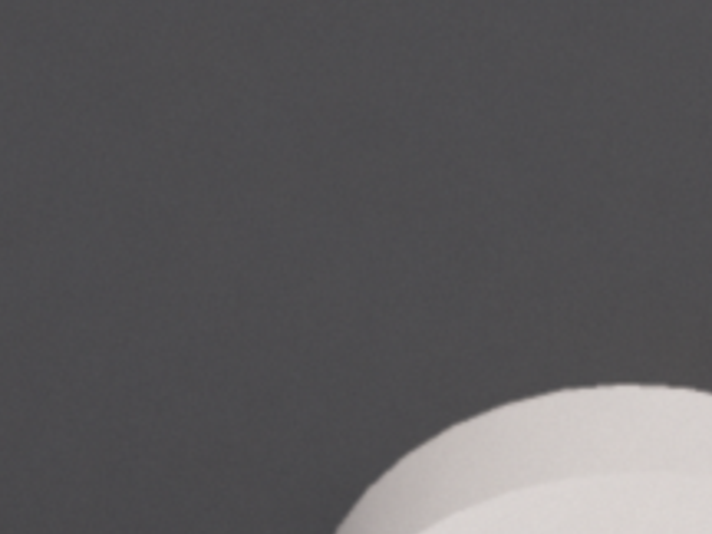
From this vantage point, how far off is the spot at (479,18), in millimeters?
It's roughly 189 mm from the lens.
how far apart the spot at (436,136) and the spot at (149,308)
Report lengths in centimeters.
About 5.4 cm, straight-line.
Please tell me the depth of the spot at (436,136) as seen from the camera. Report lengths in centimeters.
I'd say 19.7 cm.
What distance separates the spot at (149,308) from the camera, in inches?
Its depth is about 8.4 in.
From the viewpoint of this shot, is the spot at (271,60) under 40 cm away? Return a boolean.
True
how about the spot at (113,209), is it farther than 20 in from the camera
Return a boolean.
False
